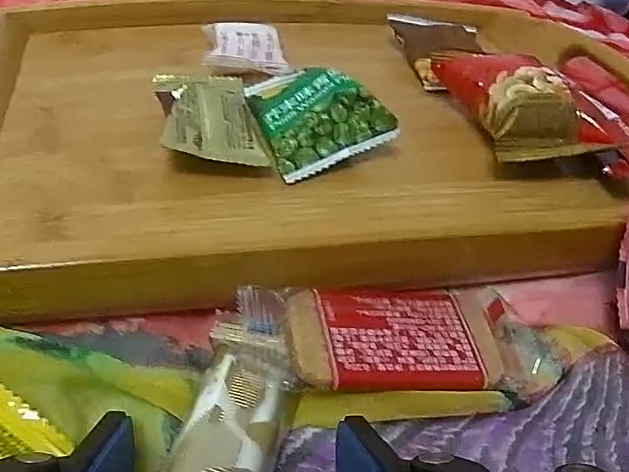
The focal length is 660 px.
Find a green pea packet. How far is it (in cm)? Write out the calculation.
Pixel: (319, 119)
Edge pixels: (264, 138), (368, 92)
Size in pixels = √((368 − 264)² + (138 − 92)²) = 114 px
Physical size ≈ 4.5 cm
Depth = focal length × physical size ÷ size in pixels = 660 × 4.5 ÷ 114 = 26.1 cm
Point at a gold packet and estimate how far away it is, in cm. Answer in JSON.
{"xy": [206, 119], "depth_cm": 25.3}
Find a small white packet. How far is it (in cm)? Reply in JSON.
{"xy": [245, 47], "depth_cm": 30.3}
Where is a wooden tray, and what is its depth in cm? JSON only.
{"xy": [55, 209], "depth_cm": 22.4}
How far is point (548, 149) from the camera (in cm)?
24.1
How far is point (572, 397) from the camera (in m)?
0.17
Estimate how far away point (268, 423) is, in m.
0.16
